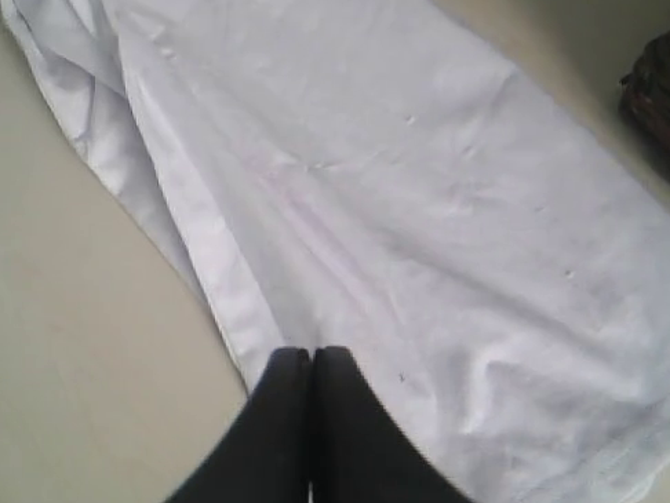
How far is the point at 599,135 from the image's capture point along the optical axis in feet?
1.104

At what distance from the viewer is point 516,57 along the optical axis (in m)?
0.345

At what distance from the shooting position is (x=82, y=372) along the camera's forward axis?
1.096 ft

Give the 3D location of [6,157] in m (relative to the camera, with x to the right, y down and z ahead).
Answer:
(-0.175, -0.050, 0.354)

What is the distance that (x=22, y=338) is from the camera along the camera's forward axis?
1.113ft

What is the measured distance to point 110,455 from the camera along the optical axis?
32.7 cm

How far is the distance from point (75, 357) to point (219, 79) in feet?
0.517

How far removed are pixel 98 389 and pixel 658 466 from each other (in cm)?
25.7

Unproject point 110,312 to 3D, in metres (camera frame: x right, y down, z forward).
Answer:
(-0.112, 0.030, 0.337)

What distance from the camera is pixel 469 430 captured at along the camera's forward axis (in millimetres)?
317

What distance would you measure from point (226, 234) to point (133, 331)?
0.218ft

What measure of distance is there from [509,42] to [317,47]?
98 millimetres

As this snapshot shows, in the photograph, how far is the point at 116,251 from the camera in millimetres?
342

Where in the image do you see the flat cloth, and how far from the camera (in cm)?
(419, 181), 33.4 cm

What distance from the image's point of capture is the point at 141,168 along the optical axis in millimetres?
344
